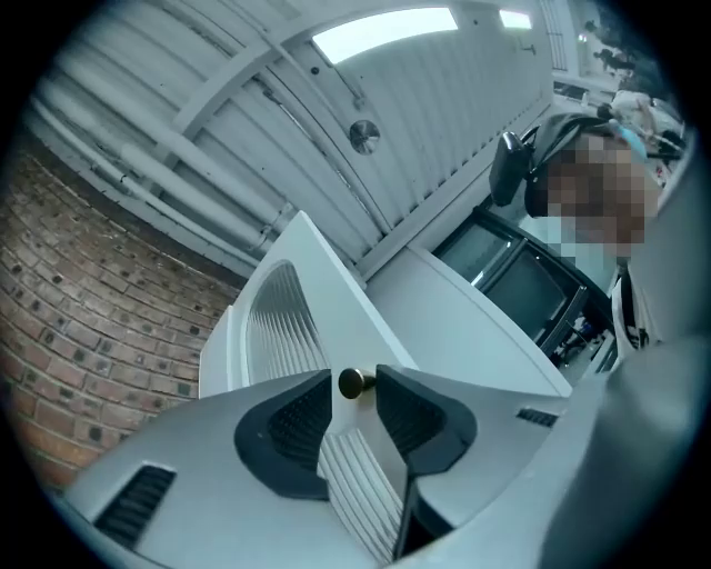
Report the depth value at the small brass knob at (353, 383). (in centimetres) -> Approximately 10.4 centimetres.
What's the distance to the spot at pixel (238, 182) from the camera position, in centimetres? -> Looks like 64.3 centimetres.
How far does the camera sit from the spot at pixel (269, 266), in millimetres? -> Roughly 276 millimetres from the viewpoint.
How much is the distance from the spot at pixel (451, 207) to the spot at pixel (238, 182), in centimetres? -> About 194.4 centimetres.
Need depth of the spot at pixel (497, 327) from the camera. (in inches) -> About 39.3 inches from the camera.
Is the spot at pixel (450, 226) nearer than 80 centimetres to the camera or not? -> No.
